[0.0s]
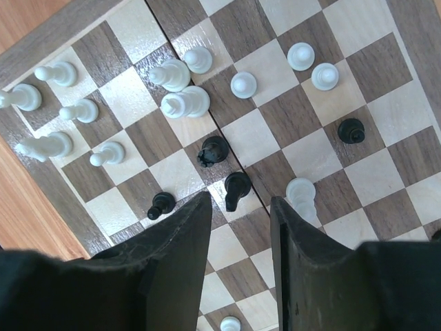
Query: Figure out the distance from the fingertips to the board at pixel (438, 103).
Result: 13.4 centimeters
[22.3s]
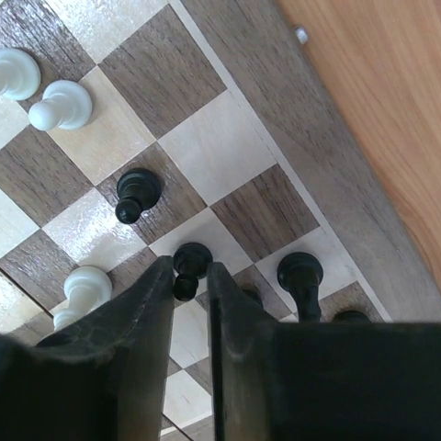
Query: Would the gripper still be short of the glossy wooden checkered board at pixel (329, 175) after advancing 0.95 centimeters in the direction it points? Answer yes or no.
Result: yes
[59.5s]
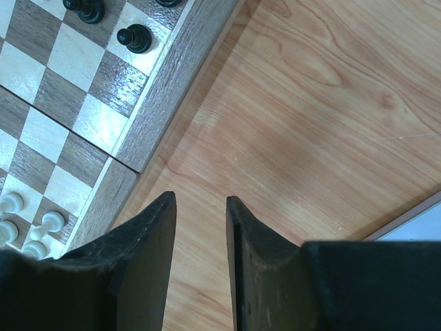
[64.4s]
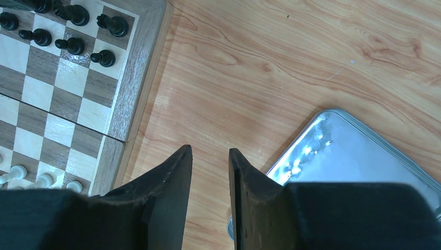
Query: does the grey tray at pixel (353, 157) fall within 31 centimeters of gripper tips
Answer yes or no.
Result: yes
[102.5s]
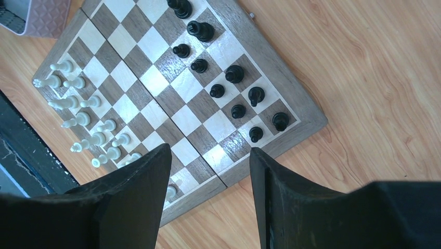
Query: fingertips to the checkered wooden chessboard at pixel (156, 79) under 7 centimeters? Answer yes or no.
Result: no
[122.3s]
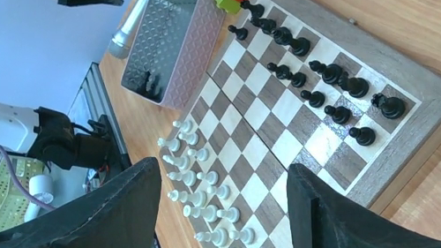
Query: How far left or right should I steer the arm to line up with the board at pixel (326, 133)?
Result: 8.5 centimeters to the right
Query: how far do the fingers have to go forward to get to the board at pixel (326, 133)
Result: 12.8 centimeters
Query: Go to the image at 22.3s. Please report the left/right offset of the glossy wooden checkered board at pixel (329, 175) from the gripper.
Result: 5.0 centimeters to the right
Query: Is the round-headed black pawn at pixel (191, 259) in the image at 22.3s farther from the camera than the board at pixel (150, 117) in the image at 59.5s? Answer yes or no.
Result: no
